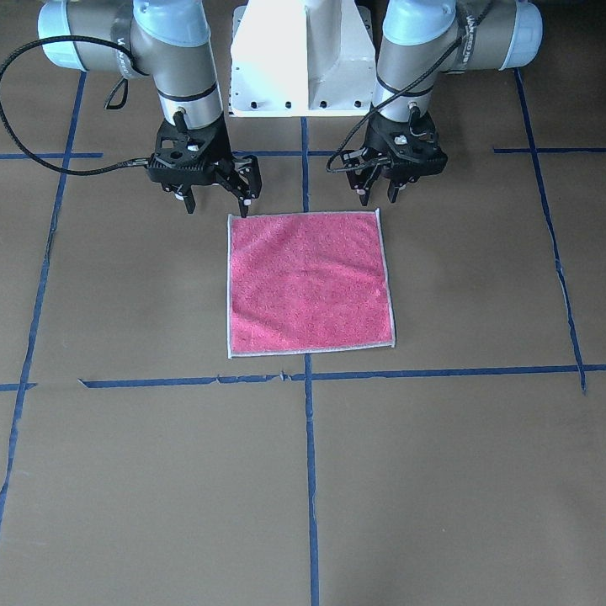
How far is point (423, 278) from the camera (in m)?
0.91
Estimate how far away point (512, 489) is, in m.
0.78
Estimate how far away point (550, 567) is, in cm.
74.8
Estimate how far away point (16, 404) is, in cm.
80.5
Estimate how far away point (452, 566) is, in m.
0.74
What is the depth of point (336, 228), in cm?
93.0
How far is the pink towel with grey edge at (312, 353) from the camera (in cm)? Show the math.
True span ≈ 23.5 cm
Endpoints: (232, 359), (393, 347)
Span in the image = sqrt((393 - 232)^2 + (359 - 347)^2) = 161 px
Focal length ≈ 580 px
Distance from the camera = focal length * true span / span in the image = 580 * 23.5 / 161 = 84.7 cm
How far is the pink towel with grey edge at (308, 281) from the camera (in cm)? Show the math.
True span ≈ 24.5 cm
Endpoints: (228, 287), (388, 275)
Span in the image = sqrt((388 - 228)^2 + (287 - 275)^2) = 160 px
Distance from the camera = focal length * true span / span in the image = 580 * 24.5 / 160 = 88.8 cm
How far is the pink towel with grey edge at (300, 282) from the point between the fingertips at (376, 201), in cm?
18.0
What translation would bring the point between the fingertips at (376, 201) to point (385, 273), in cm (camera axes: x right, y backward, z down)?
1.2, 1.7, 11.5
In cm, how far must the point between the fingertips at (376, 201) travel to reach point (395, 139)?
17.9
